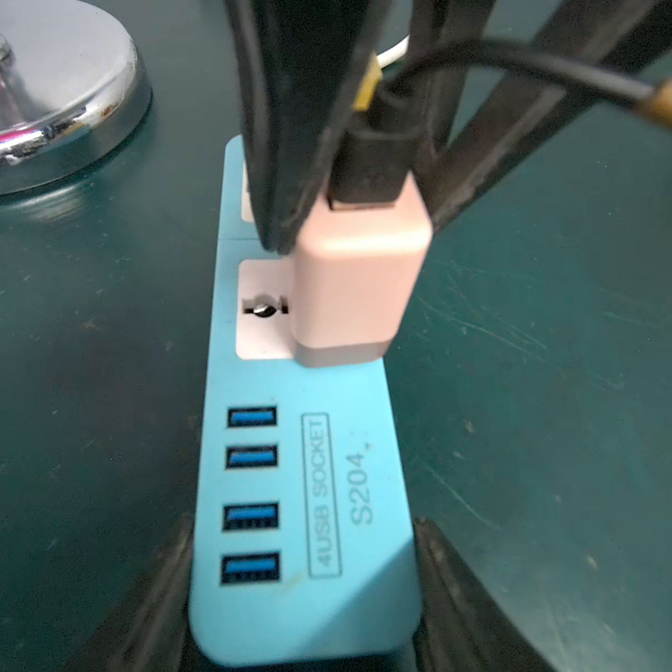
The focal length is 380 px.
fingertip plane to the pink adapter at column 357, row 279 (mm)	9
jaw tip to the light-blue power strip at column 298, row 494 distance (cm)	2.1
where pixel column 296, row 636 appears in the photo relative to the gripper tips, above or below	below
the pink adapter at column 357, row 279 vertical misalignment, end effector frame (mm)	63 up
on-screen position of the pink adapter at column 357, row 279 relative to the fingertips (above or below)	above
